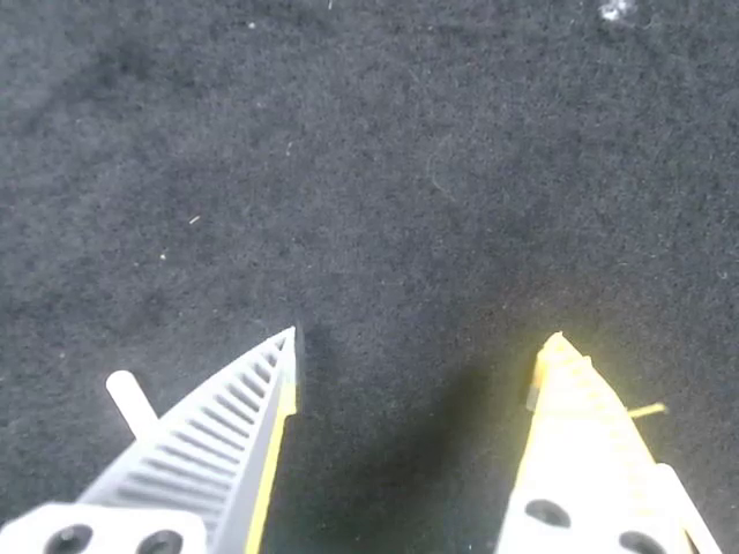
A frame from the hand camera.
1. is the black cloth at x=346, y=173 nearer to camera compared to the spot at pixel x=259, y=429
no
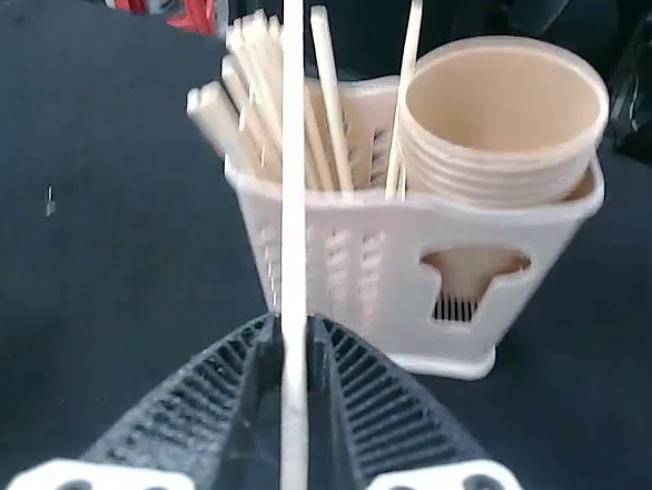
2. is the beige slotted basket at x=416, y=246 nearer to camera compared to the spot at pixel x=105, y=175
yes
